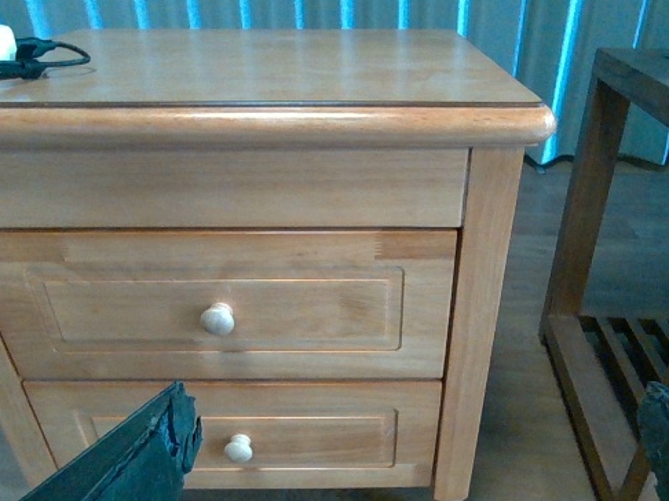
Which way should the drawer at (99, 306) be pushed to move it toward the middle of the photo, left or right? right
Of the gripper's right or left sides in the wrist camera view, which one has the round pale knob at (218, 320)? left
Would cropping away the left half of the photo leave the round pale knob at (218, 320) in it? no
